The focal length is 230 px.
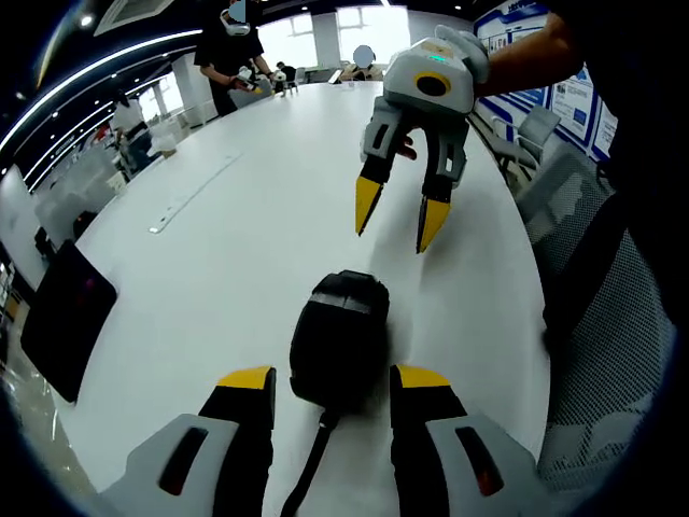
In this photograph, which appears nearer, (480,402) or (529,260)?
(480,402)

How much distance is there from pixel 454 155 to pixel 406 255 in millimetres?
117

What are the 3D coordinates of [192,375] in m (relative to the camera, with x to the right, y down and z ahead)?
(-0.143, 0.110, 0.169)

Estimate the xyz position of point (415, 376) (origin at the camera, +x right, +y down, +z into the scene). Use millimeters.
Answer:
(36, 54, 94)

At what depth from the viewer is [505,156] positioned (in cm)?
137.0

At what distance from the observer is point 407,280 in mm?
220

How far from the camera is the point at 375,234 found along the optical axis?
0.263m

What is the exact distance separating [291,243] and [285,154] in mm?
278

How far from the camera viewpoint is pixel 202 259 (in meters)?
0.263

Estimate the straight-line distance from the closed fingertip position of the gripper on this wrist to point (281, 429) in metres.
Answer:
0.090

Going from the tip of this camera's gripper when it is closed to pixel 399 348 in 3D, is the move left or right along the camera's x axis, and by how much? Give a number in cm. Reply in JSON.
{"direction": "right", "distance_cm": 4.8}

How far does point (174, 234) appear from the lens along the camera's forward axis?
306mm

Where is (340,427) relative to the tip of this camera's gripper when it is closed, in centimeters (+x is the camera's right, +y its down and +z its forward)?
(-0.2, 6.6, 2.4)

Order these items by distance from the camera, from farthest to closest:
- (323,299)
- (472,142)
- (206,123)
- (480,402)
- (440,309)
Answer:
1. (206,123)
2. (472,142)
3. (440,309)
4. (480,402)
5. (323,299)

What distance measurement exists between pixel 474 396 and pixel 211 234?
0.369 meters

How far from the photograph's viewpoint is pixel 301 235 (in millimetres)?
272

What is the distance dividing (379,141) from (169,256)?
1.054 feet

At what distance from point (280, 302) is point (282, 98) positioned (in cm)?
130.5

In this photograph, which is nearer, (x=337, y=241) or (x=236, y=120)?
(x=337, y=241)

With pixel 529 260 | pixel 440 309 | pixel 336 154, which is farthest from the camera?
pixel 336 154

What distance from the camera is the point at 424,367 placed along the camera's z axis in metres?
0.164

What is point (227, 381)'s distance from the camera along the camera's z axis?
0.264 ft

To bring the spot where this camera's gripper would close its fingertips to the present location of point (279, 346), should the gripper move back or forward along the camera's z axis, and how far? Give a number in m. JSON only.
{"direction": "forward", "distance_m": 0.072}

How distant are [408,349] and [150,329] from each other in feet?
0.960

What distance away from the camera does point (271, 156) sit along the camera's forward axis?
1.439ft

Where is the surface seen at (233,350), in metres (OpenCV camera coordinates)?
(-0.099, 0.082, 0.186)

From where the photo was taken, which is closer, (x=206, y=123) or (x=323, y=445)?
(x=323, y=445)
